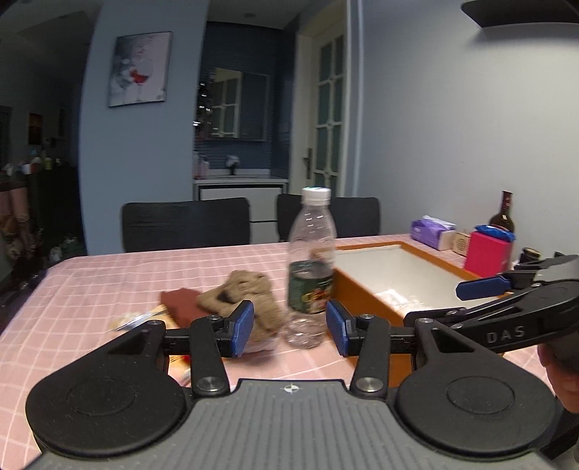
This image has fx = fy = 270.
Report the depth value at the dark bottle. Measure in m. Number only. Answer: 0.647
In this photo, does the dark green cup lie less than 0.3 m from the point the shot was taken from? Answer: No dark green cup in view.
